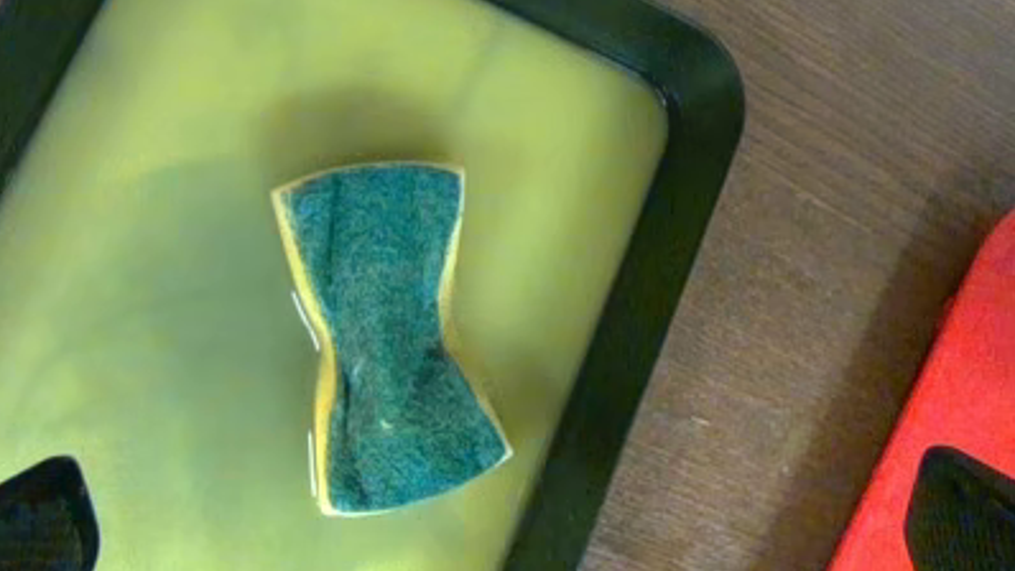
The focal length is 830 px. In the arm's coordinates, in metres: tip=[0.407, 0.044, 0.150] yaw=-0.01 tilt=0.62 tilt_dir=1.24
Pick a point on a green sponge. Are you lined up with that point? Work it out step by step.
Green sponge: pixel (406, 424)
Going straight down, the gripper lands at: (399, 391)
Offset right in the image ≈ 0.002 m
Offset up in the image ≈ -0.009 m
Image right, in the arm's axes = (cos(yaw), sin(yaw)) = (cos(-0.01), sin(-0.01)) = (1.000, -0.010)
Image up, in the arm's axes = (-sin(yaw), cos(yaw)) = (0.010, 1.000)
Move = offset right · image right + offset up · image up = 0.002 · (1.000, -0.010) + (-0.009) · (0.010, 1.000) = (0.002, -0.009) m
Goal = tip + move = (0.407, 0.044) + (0.002, -0.009) = (0.409, 0.035) m
Distance to move = √(0.002² + (-0.009)²) = 0.009 m
Lined up (within 0.02 m)? 0.009 < 0.02, so yes
